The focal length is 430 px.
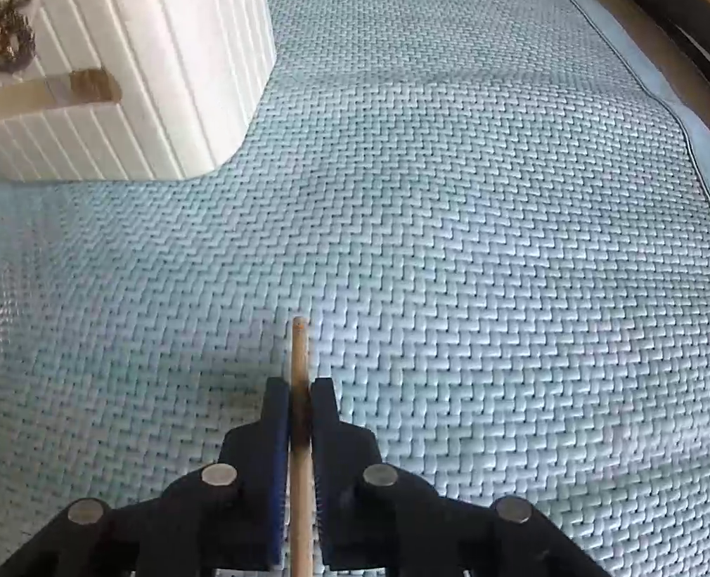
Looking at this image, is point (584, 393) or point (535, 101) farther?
point (535, 101)

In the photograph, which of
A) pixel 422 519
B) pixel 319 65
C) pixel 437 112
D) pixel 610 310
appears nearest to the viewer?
pixel 422 519

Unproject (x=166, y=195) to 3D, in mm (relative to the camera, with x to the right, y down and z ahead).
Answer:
(-86, -43, 182)

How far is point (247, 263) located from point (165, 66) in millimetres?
82

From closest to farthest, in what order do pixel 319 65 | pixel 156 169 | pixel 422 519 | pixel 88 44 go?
1. pixel 422 519
2. pixel 88 44
3. pixel 156 169
4. pixel 319 65

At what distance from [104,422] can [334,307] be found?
0.093 meters

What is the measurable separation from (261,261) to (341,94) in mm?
110

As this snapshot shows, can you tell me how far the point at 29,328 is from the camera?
0.144 metres

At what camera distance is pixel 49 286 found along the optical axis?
0.507 feet

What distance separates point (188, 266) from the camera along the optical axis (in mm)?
161

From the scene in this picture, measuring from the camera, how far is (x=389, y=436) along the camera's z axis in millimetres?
133

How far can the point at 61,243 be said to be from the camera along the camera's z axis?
6.55 inches

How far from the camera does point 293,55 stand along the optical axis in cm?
24.0

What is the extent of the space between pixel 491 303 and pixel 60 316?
0.171 metres

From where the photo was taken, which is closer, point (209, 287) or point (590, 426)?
point (590, 426)

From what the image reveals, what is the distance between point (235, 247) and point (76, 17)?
109mm

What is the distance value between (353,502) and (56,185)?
21.8 cm

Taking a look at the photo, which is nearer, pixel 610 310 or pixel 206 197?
pixel 610 310

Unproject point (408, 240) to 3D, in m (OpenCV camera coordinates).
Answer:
(0.021, -0.019, 0.168)

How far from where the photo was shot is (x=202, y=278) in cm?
15.8

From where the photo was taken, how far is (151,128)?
0.505 feet

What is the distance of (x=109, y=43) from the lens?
11.6 cm

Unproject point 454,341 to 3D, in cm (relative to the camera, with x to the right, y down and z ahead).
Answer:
(3.5, 1.9, 14.8)
